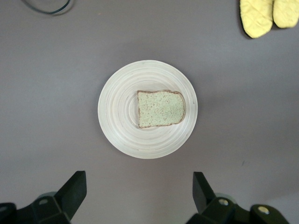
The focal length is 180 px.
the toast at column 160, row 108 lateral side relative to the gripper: right
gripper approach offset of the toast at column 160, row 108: 40.3 cm
